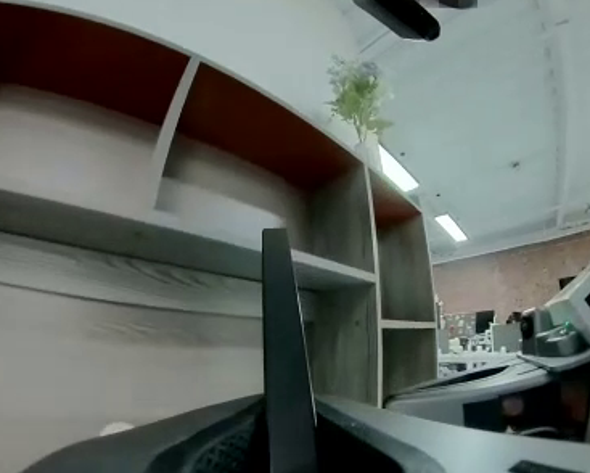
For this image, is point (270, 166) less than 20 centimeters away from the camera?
No
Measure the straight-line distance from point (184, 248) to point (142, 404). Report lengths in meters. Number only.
0.20
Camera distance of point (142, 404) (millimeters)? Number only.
216
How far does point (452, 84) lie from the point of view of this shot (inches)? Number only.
63
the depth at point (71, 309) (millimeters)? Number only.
204
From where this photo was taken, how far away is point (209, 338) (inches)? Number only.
12
